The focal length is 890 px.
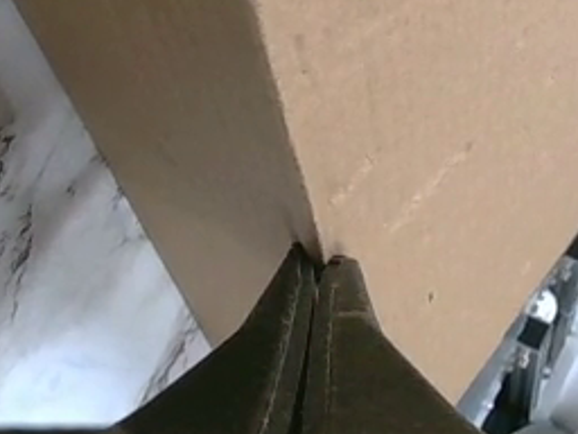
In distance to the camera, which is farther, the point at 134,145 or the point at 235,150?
the point at 134,145

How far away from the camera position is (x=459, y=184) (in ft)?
0.597

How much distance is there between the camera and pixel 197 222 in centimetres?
17.1

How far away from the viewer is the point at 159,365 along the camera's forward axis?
0.238 metres

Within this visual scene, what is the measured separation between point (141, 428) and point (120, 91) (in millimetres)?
75

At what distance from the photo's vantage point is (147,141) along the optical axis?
154 mm

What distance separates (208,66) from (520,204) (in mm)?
135

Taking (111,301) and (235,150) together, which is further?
(111,301)

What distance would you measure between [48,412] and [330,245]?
9.2 cm

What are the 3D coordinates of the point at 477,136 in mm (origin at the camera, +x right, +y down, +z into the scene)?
(38, -16, 177)

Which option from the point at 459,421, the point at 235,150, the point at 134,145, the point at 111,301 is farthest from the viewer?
the point at 111,301

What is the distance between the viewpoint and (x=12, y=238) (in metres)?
0.166

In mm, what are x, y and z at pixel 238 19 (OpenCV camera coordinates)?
(-6, -23, 102)

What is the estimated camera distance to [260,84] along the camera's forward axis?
11.2 cm

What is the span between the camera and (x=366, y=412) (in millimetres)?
83

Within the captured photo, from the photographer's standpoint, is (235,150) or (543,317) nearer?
(235,150)

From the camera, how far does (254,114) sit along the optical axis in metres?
0.119

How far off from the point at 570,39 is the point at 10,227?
130mm

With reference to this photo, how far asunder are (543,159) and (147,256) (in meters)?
0.103

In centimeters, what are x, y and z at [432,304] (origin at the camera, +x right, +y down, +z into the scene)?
(3.3, 2.0, 20.0)

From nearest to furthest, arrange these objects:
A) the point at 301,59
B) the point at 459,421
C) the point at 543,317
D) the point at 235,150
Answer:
the point at 459,421
the point at 301,59
the point at 235,150
the point at 543,317

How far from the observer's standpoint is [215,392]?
0.293ft
